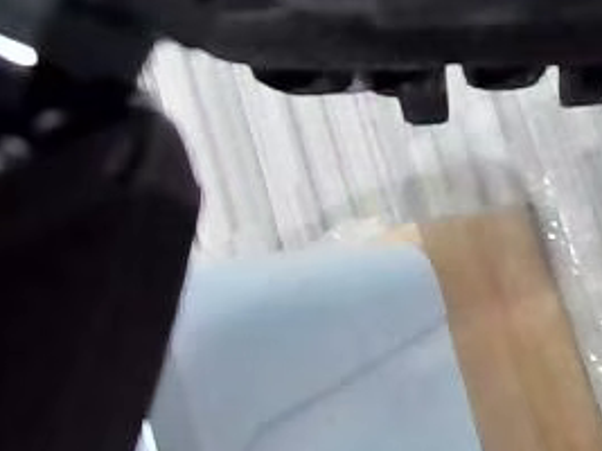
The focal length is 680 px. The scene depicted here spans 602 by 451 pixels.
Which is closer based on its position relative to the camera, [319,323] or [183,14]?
[183,14]

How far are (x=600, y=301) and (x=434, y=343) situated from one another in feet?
0.745

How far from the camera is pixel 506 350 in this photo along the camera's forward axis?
67.2 centimetres

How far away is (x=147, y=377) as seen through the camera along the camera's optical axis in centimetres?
7.1

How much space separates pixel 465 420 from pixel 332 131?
1.575ft

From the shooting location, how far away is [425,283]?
2.079ft

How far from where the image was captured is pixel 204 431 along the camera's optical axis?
0.439 metres

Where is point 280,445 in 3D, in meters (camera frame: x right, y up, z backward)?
(-0.013, -0.154, -0.479)

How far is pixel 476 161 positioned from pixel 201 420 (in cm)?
49.5

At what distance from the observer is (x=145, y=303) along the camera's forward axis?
0.066 m

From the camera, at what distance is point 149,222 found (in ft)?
0.208

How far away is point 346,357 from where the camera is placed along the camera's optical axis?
0.544m

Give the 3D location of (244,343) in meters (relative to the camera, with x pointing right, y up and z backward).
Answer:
(-0.038, -0.083, -0.478)

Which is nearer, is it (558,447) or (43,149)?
(43,149)

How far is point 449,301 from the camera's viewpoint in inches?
25.12

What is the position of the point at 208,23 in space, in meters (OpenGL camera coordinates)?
(-0.008, 0.018, -0.064)

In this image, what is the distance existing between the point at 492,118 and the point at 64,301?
76.6 cm

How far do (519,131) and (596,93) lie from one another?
685mm

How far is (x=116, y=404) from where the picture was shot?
67 mm

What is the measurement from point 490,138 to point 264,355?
42.7 centimetres

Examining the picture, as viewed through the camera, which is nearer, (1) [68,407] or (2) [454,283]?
(1) [68,407]
